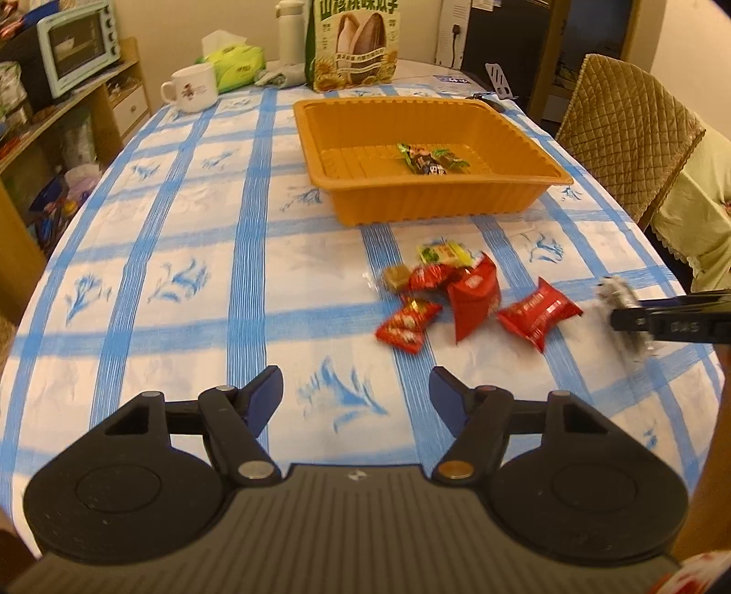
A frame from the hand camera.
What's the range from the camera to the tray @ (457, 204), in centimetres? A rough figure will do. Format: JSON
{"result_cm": 32}
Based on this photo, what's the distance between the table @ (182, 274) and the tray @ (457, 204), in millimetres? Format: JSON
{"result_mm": 270}
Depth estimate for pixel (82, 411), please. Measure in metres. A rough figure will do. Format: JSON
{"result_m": 0.19}
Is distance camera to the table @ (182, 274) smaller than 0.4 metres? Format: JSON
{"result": true}
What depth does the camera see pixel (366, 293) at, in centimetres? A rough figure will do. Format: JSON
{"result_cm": 27}
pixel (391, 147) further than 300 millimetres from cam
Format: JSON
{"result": true}
